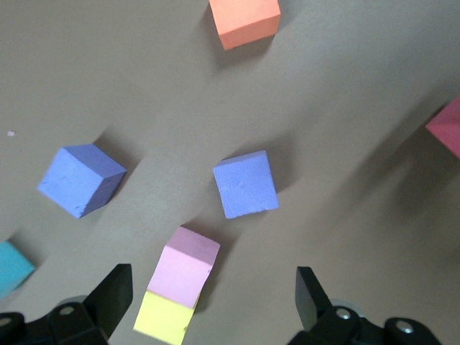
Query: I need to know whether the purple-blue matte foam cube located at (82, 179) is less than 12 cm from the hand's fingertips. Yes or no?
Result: no
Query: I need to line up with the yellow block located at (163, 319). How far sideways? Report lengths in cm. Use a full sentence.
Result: Measured left/right from the fingertips, the yellow block located at (163, 319) sits 7.3 cm left.
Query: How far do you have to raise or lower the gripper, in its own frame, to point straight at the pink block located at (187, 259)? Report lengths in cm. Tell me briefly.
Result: The gripper should go 4.6 cm down.
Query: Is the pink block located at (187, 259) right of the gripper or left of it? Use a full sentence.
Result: To line up with the pink block located at (187, 259), the gripper must shift left.
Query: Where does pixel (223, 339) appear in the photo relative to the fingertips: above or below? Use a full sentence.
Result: Pixel (223, 339) appears below the fingertips in the photo.
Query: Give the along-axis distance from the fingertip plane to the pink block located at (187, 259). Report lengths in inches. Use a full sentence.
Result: The forward offset of the pink block located at (187, 259) from the gripper's fingertips along the approach axis is 5.9 in.
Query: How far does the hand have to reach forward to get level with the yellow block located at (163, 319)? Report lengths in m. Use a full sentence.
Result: The approach depth from the fingertips to the yellow block located at (163, 319) is about 0.161 m.
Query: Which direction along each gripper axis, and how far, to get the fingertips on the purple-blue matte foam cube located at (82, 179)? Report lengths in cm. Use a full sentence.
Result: The gripper should go 15.9 cm left, 4.5 cm up and 15.3 cm forward.
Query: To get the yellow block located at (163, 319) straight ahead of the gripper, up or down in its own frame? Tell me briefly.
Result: It's down.
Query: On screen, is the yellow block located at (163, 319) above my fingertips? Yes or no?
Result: No.
